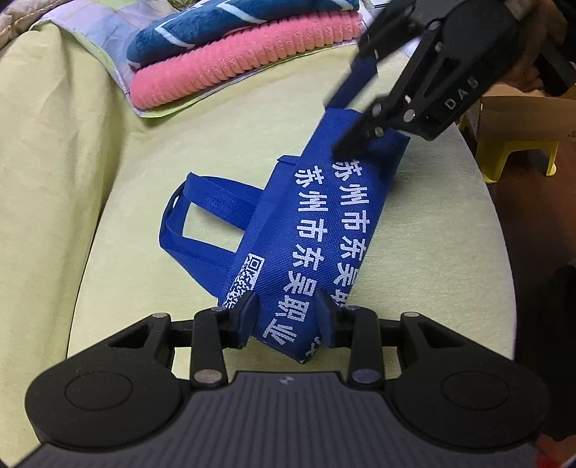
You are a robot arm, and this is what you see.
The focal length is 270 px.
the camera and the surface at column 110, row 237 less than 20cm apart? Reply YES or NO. NO.
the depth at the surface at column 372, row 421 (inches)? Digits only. 1.7
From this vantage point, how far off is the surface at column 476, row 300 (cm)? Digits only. 14.6
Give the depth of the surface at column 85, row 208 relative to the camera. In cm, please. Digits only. 37.3
